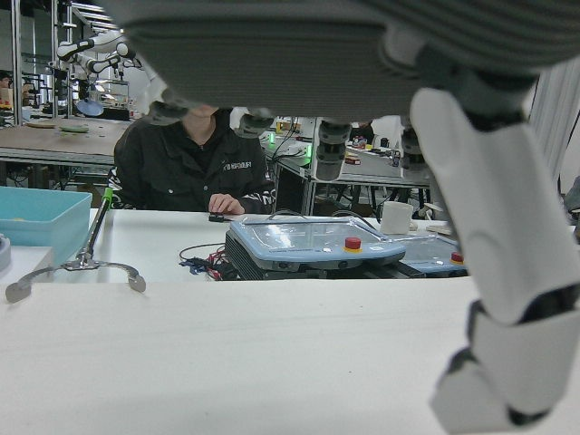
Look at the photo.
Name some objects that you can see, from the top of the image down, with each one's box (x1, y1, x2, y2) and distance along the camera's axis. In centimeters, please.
light blue plastic bin: [0, 187, 92, 266], 72.8 cm
white mug: [381, 201, 413, 234], 124.7 cm
small black device: [208, 212, 226, 222], 120.6 cm

